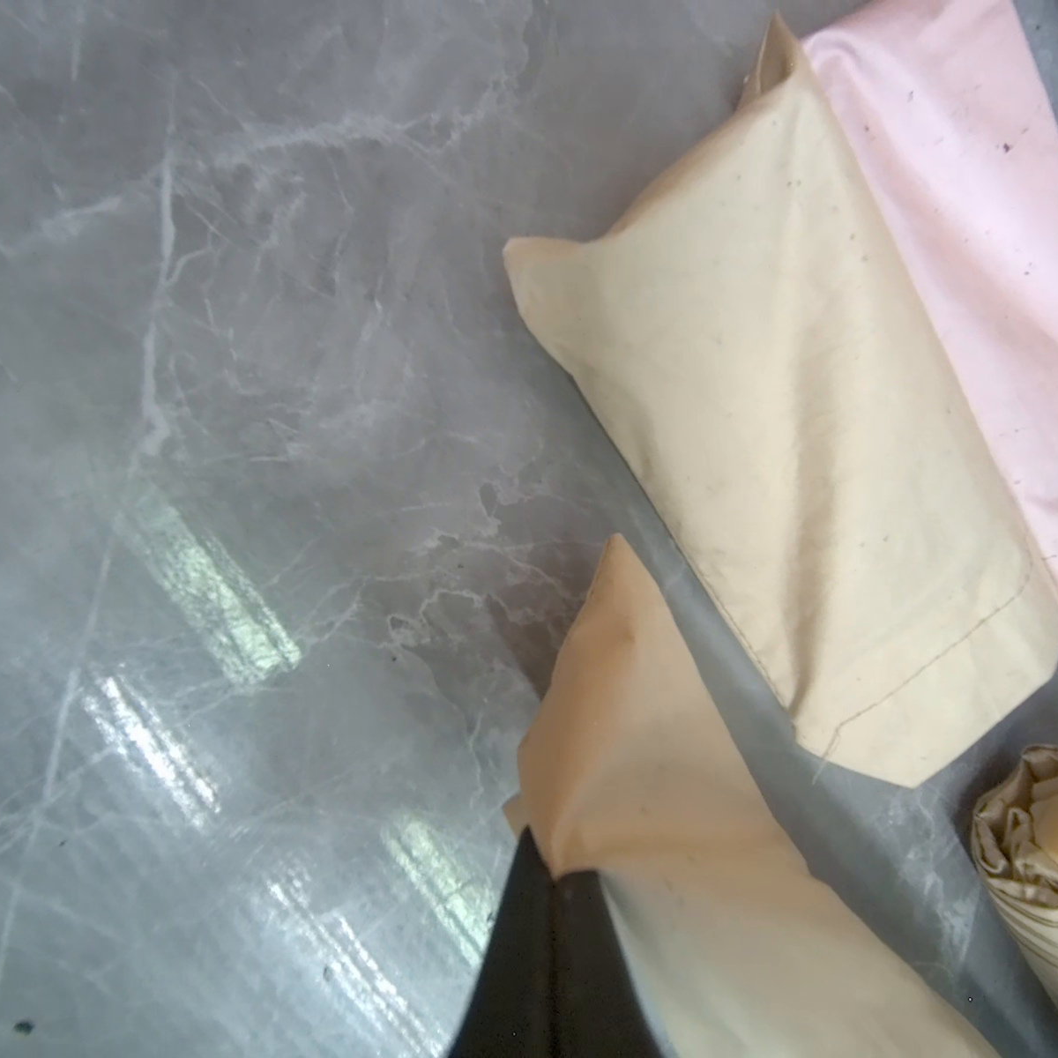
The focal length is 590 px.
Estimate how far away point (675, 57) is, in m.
0.16
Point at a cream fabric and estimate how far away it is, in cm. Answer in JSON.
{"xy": [735, 328], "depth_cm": 12.9}
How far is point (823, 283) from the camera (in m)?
0.13
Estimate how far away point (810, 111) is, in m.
0.12
